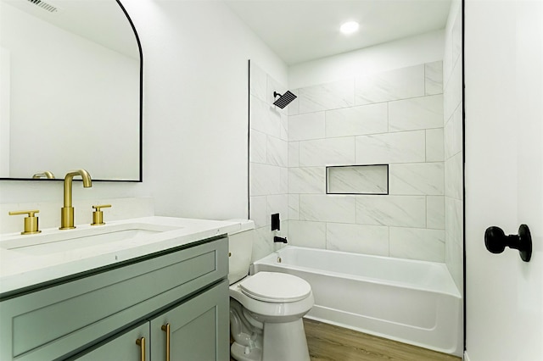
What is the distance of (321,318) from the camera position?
88.9 inches

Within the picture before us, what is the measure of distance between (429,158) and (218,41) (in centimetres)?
211

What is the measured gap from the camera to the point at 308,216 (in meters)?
3.11

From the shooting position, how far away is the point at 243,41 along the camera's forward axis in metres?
2.45

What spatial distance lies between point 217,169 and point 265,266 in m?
0.97

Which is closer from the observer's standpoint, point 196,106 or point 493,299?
point 493,299

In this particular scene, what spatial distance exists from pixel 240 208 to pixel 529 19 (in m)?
2.00

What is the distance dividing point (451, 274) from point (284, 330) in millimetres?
1475

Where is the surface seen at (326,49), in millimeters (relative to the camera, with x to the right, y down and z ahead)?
(567, -1359, 2867)

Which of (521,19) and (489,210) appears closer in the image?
(521,19)

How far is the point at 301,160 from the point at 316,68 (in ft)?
3.42

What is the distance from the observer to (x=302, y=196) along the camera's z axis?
3.13 meters

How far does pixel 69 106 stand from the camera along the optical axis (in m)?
1.20

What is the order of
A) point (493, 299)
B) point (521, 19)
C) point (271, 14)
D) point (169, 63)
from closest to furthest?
point (521, 19)
point (493, 299)
point (169, 63)
point (271, 14)

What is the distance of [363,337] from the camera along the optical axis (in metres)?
2.04

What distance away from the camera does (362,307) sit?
2125mm

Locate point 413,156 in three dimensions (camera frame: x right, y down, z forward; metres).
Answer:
(1.35, -0.23, 2.63)

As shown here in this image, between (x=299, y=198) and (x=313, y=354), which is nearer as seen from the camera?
(x=313, y=354)

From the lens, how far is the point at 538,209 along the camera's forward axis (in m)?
0.62

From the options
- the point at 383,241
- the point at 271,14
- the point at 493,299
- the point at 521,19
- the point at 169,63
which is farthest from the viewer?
the point at 383,241

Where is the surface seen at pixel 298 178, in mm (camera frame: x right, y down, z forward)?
(305, -24, 3160)

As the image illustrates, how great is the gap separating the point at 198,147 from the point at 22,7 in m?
1.05

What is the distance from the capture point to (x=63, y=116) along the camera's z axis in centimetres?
117
